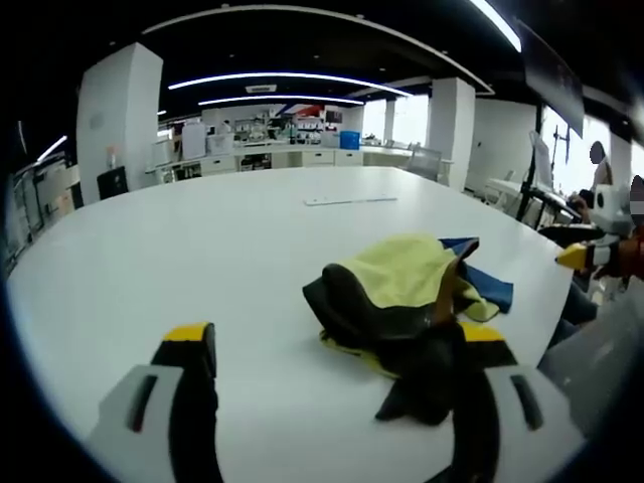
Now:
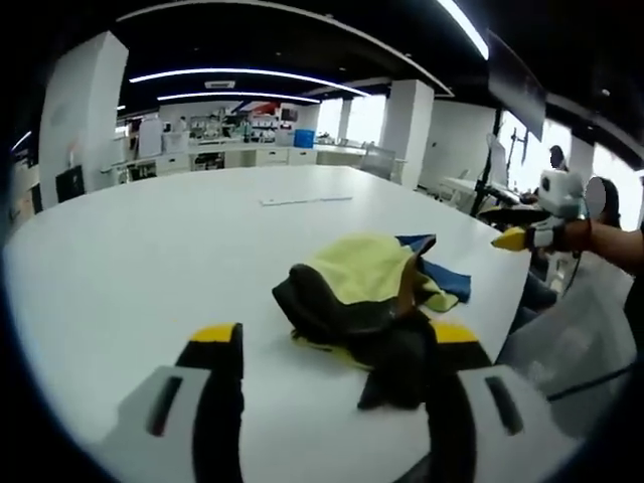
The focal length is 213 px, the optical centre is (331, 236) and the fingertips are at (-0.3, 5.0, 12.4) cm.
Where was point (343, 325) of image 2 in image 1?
[375, 330]
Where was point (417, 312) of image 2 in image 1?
[454, 321]
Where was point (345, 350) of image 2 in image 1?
[374, 356]
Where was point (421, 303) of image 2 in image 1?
[460, 311]
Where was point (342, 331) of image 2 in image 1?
[374, 336]
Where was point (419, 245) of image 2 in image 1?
[461, 248]
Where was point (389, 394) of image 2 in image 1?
[413, 406]
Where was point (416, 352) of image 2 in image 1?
[444, 359]
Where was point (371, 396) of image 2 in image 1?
[394, 406]
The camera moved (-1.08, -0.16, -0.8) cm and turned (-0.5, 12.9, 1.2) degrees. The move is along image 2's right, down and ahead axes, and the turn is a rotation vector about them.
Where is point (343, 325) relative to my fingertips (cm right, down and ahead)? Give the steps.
In image 1: (375, 330)
Lens distortion: too large to triangulate
Depth by eye ≈ 18.3 cm
Right of the camera ≈ 1.1 cm
Down from the camera ≈ 8.2 cm
Offset = (right, down, depth) − fingertips = (1.1, 8.2, 18.3) − (-0.3, 5.0, 12.4) = (1.4, 3.2, 5.9) cm
Is that point where the fingertips would close? no
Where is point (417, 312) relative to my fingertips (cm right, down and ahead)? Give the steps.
In image 1: (454, 321)
Lens distortion: too large to triangulate
Depth by eye ≈ 21.2 cm
Right of the camera ≈ 9.5 cm
Down from the camera ≈ 8.4 cm
Offset = (right, down, depth) − fingertips = (9.5, 8.4, 21.2) − (-0.3, 5.0, 12.4) = (9.8, 3.4, 8.8) cm
Is that point where the fingertips would close? no
